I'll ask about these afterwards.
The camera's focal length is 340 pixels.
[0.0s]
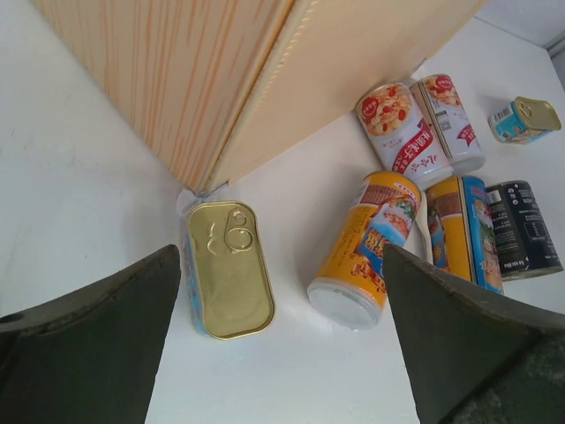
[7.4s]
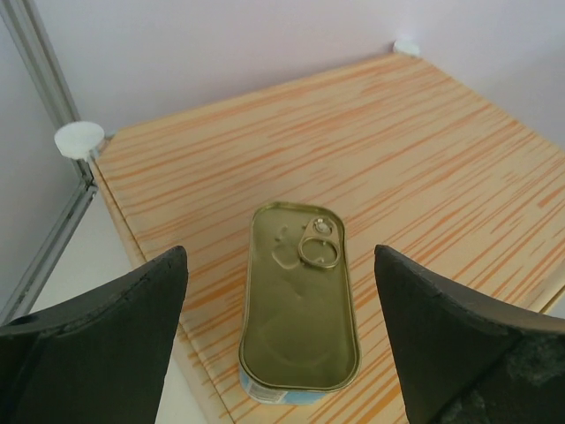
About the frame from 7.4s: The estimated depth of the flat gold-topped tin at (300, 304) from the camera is 16.7 cm.
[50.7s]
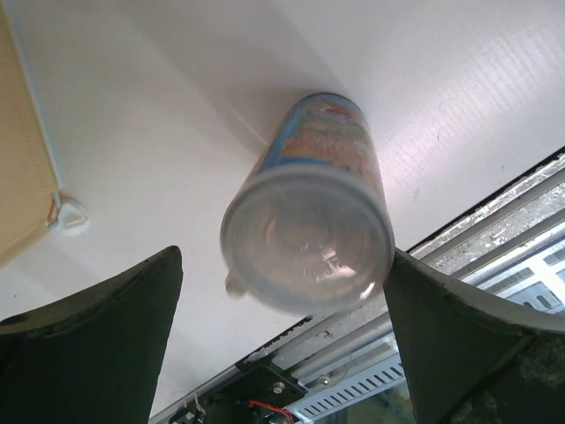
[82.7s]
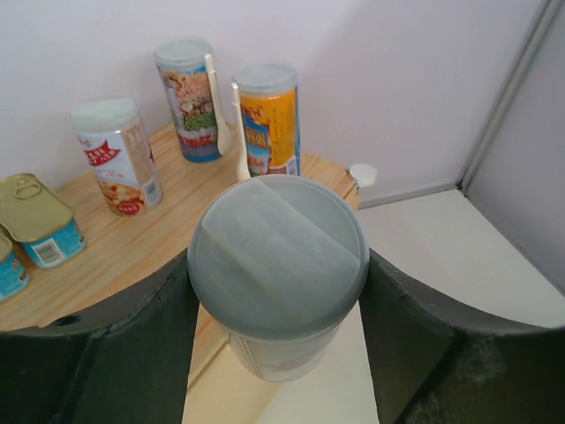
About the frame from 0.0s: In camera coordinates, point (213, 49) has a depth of 17.3 cm.
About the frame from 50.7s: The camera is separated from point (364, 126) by 21.4 cm.
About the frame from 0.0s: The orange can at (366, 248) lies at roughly 29.3 cm from the camera.
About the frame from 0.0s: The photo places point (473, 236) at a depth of 35.1 cm.
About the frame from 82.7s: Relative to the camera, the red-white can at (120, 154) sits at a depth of 34.2 cm.
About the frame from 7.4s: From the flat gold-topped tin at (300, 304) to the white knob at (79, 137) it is 22.4 cm.
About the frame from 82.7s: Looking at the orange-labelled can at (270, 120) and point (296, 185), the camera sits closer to point (296, 185).
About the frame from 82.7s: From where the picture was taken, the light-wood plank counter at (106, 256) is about 35.3 cm away.
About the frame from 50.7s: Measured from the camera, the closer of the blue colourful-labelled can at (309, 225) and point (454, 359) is point (454, 359).
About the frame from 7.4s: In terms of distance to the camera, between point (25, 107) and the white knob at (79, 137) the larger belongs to point (25, 107).
